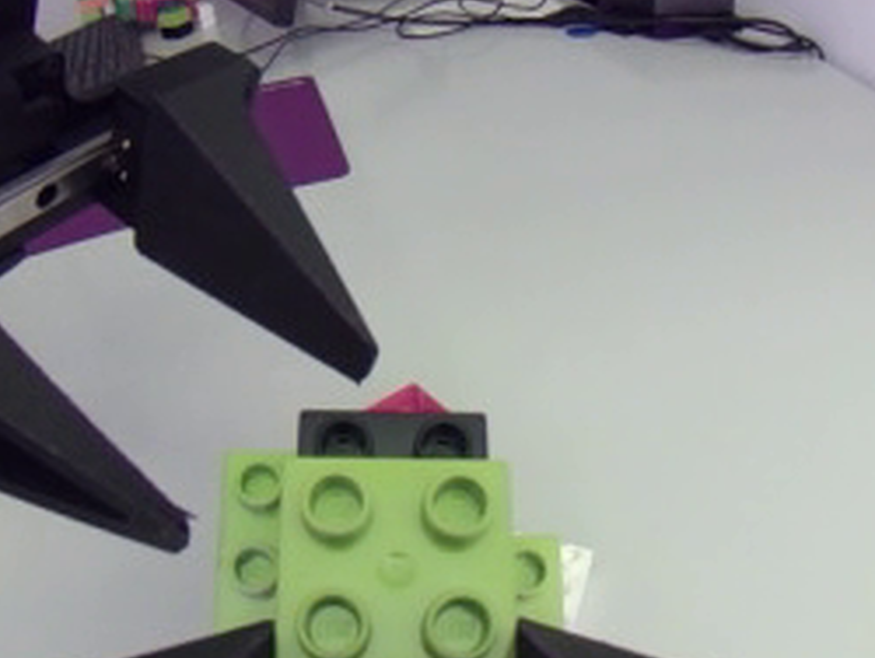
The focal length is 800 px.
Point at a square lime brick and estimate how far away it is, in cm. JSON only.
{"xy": [393, 589], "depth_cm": 10.2}
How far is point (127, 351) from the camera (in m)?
0.44
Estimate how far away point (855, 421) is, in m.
0.34
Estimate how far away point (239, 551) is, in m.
0.13
